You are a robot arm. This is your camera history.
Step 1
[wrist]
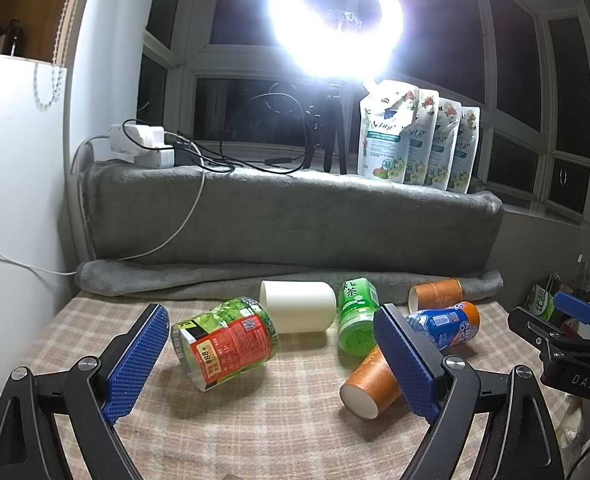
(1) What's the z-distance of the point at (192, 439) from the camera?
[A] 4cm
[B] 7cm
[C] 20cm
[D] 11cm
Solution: [C] 20cm
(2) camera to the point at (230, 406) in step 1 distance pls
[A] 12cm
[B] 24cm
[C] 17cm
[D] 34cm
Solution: [B] 24cm
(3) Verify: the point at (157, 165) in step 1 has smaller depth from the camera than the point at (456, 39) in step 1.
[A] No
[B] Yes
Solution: [B] Yes
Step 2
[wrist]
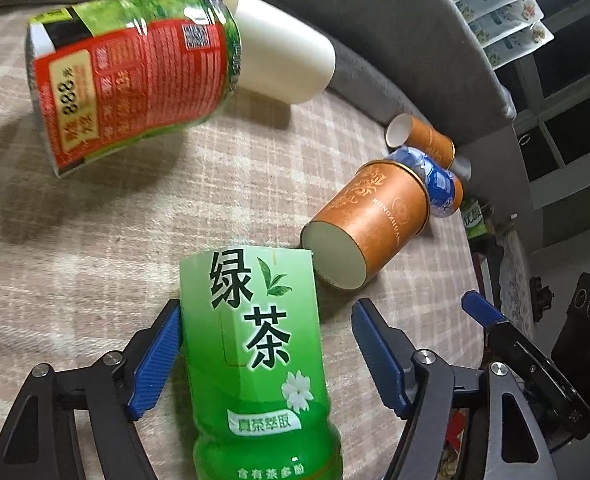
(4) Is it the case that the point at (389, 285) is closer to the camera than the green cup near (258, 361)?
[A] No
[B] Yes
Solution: [A] No
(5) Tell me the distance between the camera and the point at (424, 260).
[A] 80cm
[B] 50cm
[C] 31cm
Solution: [C] 31cm
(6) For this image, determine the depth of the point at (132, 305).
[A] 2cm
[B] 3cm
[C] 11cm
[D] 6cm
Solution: [C] 11cm
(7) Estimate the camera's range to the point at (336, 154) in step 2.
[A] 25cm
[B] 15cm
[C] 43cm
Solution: [A] 25cm
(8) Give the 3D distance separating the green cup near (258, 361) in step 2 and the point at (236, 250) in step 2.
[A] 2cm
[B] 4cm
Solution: [B] 4cm
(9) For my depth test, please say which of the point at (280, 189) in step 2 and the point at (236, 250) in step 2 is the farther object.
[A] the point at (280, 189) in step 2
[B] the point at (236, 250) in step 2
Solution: [A] the point at (280, 189) in step 2
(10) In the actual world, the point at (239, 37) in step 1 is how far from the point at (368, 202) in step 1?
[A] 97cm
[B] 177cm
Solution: [A] 97cm
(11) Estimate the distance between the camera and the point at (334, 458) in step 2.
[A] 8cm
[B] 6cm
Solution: [A] 8cm
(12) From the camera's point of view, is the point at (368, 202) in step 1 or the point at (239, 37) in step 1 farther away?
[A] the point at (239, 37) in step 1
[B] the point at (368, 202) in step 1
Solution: [A] the point at (239, 37) in step 1
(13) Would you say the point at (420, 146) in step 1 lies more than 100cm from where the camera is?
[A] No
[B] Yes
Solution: [A] No
